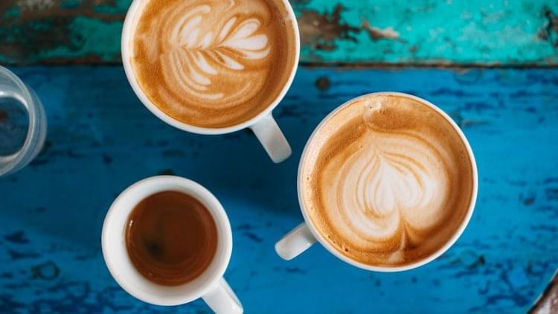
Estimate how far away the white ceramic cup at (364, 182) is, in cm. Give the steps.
Opposite edges: (296, 182), (478, 182)
True span ≈ 10.0 cm
Span in the image = 478 - 296 = 182 px
Focal length ≈ 1010 px
Distance from the camera = focal length × true span / span in the image = 1010 × 10.0 / 182 = 55.5 cm
